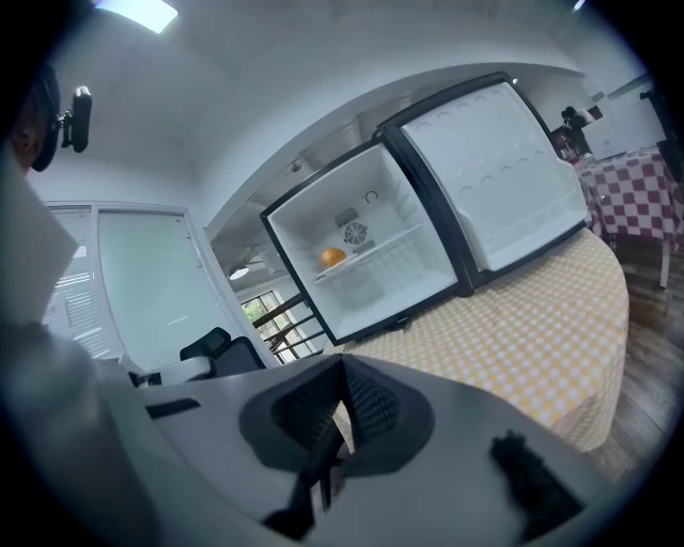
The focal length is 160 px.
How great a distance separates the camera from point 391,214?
0.550 m

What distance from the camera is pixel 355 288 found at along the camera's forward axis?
621 mm

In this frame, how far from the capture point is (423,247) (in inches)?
18.68

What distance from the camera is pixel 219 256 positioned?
345.4cm

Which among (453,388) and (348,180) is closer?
(453,388)

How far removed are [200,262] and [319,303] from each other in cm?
150.0

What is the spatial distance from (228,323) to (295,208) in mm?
1349

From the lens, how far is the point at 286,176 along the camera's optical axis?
3191mm

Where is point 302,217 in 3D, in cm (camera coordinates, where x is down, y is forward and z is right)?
(-18.5, 51.2, -13.5)

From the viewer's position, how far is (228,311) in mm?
1251

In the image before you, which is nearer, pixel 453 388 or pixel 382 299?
pixel 453 388

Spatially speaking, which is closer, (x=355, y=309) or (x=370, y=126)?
(x=355, y=309)

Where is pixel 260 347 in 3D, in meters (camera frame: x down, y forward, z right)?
(0.680, 1.298, -0.758)

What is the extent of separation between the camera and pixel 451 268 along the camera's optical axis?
1.207ft

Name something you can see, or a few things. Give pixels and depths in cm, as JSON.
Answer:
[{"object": "orange", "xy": [332, 258], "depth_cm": 47.1}]

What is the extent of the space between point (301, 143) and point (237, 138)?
759 millimetres

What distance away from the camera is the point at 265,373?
0.073 meters

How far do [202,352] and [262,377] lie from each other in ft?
3.958
